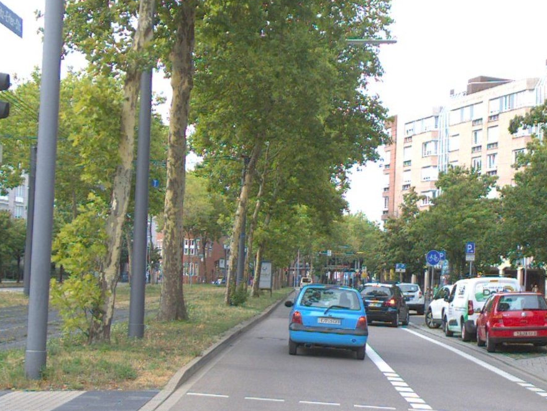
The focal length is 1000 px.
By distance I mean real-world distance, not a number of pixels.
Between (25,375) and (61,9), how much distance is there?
4.60 metres

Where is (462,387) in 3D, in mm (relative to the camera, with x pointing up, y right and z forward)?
(-2812, 3085, 16096)

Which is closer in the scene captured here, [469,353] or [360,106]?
[469,353]

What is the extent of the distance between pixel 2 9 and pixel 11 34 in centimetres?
32

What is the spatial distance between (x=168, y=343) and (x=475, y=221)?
36067mm

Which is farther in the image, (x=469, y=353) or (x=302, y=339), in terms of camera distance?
(x=469, y=353)

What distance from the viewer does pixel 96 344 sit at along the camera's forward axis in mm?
16427

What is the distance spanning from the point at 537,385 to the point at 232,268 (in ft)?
92.6

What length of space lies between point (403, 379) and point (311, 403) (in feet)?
13.3

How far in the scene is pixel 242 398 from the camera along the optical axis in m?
12.7

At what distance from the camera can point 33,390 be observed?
1288 centimetres

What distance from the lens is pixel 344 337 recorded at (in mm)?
19139

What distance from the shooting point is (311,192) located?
73605 millimetres

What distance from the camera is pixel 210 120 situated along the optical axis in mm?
46493

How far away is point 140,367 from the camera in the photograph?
1465 cm

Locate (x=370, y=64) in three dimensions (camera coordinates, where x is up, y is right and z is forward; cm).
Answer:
(609, 441, 4588)

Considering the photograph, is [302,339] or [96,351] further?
[302,339]

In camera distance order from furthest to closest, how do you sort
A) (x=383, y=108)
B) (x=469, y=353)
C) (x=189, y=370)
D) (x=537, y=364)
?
(x=383, y=108) → (x=469, y=353) → (x=537, y=364) → (x=189, y=370)

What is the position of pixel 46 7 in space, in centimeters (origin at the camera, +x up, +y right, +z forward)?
(244, -294, 1338)

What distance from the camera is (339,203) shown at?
74279mm

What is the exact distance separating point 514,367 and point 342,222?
5472 centimetres

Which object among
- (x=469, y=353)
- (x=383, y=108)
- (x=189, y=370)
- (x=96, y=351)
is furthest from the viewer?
(x=383, y=108)

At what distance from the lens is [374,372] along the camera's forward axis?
17.4 meters
